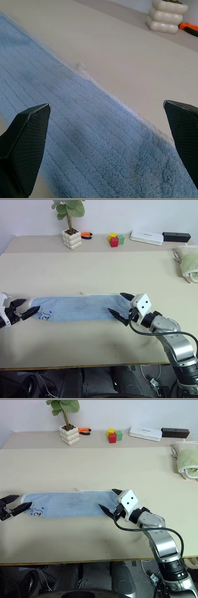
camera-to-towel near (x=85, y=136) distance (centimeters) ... 15.3
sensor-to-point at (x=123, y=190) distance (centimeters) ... 12.3
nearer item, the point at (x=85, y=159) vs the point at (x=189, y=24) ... point at (x=85, y=159)
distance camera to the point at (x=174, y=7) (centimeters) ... 47.5
